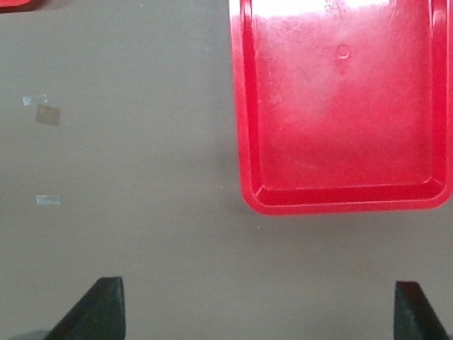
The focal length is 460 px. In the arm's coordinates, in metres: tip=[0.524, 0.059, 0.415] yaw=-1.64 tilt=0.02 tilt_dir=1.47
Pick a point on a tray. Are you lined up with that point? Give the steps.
Tray: at (345, 13)
Going straight down, the gripper lands at: (290, 132)
Gap right in the image ≈ 0.067 m
Gap up in the image ≈ 0.144 m
Image right, in the arm's axes = (cos(yaw), sin(yaw)) = (cos(-1.64), sin(-1.64)) = (-0.069, -0.998)
Image up, in the arm's axes = (-sin(yaw), cos(yaw)) = (0.998, -0.069)
Move = gap right × image right + gap up × image up = 0.067 × (-0.069, -0.998) + 0.144 × (0.998, -0.069) = (0.139, -0.077) m
New position = tip + move = (0.524, 0.059) + (0.139, -0.077) = (0.663, -0.018) m
Length of the move = √(0.139² + (-0.077)²) = 0.159 m
Lined up (within 0.02 m)? 0.159 ≥ 0.02, so no
